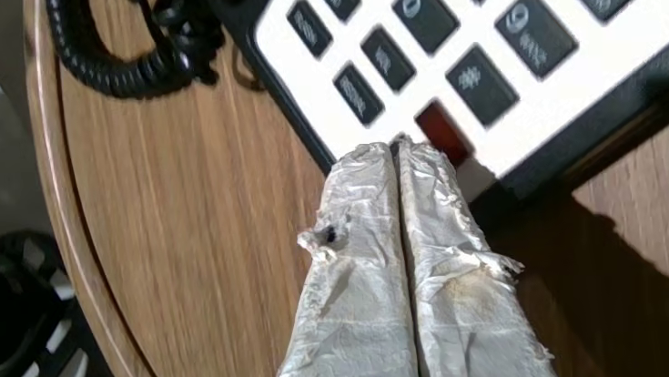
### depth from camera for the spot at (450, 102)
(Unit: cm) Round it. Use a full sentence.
In camera coordinates, the spot at (450, 102) has a depth of 13 centimeters.

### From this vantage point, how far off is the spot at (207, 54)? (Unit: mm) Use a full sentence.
The range from the camera to the spot at (207, 54) is 177 millimeters.

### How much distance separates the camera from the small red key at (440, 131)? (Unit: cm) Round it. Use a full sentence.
The small red key at (440, 131) sits 13 centimeters from the camera.

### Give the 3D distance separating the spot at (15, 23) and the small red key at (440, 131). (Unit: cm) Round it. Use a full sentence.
The spot at (15, 23) and the small red key at (440, 131) are 45 centimeters apart.

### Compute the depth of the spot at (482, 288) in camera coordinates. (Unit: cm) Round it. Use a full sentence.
Measured from the camera, the spot at (482, 288) is 9 centimeters away.

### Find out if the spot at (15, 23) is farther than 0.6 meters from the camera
nope

